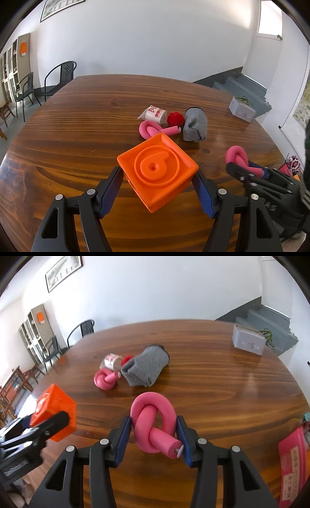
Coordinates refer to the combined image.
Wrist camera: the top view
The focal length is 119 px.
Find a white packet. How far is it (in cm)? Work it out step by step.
Position in the image: (155, 115)
Edge pixels: (143, 111), (167, 117)
Size in the image = sqrt((167 - 143)^2 + (117 - 111)^2) = 25 px
True size ≈ 5.4 cm
Distance = focal length * true size / size in the image = 119 * 5.4 / 25 = 25.7 cm
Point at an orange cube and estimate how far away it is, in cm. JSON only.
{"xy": [158, 172], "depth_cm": 9.0}
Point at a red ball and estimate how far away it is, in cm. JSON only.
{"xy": [175, 119], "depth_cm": 25.6}
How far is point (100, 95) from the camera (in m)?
0.359
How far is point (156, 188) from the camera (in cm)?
8.5
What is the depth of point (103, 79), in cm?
47.6
